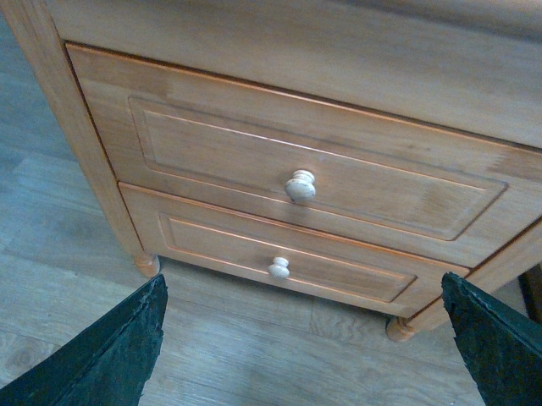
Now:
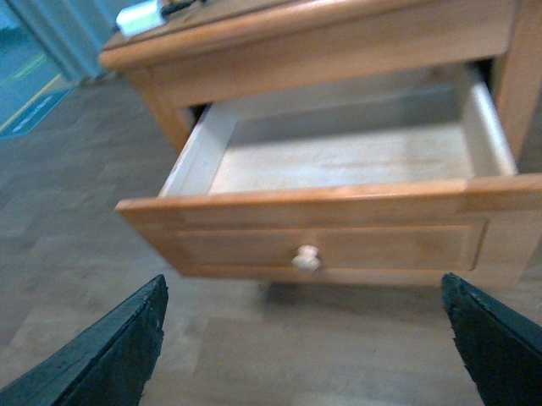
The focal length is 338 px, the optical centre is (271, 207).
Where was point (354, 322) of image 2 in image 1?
[253, 390]
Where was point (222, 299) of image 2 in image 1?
[85, 318]
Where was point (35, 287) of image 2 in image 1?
out of view
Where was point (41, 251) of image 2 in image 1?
out of view
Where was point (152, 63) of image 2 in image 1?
out of view
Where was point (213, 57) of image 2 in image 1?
out of view
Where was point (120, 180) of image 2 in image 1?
out of view
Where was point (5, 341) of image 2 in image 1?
out of view
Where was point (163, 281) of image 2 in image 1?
on the gripper
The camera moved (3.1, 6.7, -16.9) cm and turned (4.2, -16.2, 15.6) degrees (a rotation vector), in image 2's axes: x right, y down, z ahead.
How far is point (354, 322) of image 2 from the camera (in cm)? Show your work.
Match in image 1: (253, 390)
Lens distortion: small
With the camera's turn undone = (253, 390) rotated by (-4.2, 16.2, -15.6) degrees = (409, 417)
Disparity in y = 417 - 322 = 95 px
Pixels from centre = 417 - 207 = 210 px
Depth = (focal length × move down - pixels from centre × move ahead) / disparity = (338 × 6.7 - 210 × (-16.9)) / 95 = (2264.6 - (-3549)) / 95 = 5813.6 / 95 = 61.2 cm
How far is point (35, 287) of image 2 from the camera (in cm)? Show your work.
Match in image 1: out of view, so can't triangulate
Depth by eye ≈ 96.5 cm
